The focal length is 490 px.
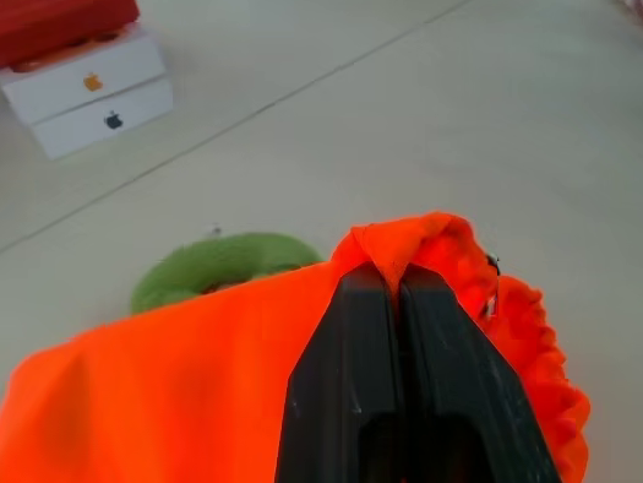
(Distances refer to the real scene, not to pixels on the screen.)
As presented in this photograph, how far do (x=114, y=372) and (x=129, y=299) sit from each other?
0.068 metres

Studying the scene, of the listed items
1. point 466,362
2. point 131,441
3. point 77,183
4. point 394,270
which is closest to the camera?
point 466,362

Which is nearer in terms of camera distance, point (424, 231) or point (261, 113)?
point (424, 231)

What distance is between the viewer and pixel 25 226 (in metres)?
0.266

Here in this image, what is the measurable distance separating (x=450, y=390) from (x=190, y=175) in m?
0.246

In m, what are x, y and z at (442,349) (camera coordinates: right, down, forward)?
(0.017, 0.015, 0.067)

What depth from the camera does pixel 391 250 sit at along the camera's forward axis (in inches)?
3.60

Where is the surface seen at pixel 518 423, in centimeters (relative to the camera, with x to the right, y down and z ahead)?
(2.5, 2.3, 5.9)

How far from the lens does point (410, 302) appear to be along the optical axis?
0.248 ft

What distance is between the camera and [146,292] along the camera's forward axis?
201 millimetres

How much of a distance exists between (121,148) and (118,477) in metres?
0.234

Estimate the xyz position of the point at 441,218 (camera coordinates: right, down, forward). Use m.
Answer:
(0.025, -0.005, 0.102)

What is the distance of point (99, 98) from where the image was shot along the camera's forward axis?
0.313 meters

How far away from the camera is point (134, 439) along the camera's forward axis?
0.438 ft

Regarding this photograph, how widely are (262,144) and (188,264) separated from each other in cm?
11.5

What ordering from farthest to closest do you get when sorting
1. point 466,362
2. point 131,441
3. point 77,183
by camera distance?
point 77,183
point 131,441
point 466,362

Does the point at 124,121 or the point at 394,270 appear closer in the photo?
the point at 394,270

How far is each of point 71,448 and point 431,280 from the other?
0.119 m

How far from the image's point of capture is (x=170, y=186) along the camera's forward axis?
0.276m

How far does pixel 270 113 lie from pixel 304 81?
4.6cm

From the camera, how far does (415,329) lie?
7.1 cm

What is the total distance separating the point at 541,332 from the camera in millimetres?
128
